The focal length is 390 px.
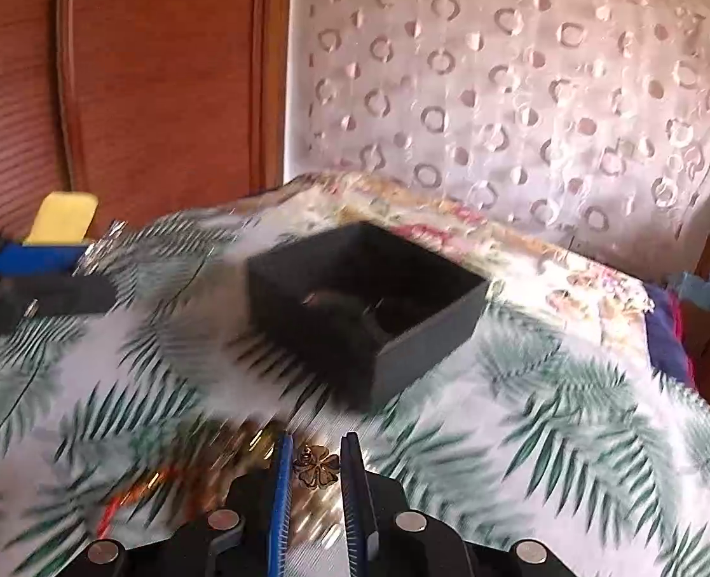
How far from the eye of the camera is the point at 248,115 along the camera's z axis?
125.0 cm

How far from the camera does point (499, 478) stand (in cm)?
19.8

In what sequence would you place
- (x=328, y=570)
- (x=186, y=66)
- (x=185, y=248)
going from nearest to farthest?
1. (x=328, y=570)
2. (x=185, y=248)
3. (x=186, y=66)

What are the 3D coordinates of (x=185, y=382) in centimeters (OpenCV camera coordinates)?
(-11.3, 6.1, 23.8)

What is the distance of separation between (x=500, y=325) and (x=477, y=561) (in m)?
0.283

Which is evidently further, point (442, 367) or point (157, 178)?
point (157, 178)

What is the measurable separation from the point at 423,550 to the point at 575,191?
6.860ft

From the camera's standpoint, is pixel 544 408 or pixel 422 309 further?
pixel 422 309

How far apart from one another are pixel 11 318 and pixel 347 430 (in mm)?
185

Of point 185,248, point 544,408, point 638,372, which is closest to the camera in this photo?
point 544,408

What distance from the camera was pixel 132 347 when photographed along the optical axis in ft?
0.858

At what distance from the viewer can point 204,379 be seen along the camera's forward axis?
0.797 ft

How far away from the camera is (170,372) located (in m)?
0.244

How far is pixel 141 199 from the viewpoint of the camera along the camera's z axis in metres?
0.960

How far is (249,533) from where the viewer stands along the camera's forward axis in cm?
6.8

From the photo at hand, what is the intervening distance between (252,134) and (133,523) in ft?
4.474

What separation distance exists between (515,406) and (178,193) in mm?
1115

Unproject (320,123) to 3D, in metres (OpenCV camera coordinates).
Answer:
(-0.187, -0.996, 2.201)

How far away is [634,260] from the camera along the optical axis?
5.566ft

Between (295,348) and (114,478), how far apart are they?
14.4cm

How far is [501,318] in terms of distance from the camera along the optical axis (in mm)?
336

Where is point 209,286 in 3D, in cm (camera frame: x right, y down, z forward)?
(-13.1, -0.4, 33.8)

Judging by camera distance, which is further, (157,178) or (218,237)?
(157,178)
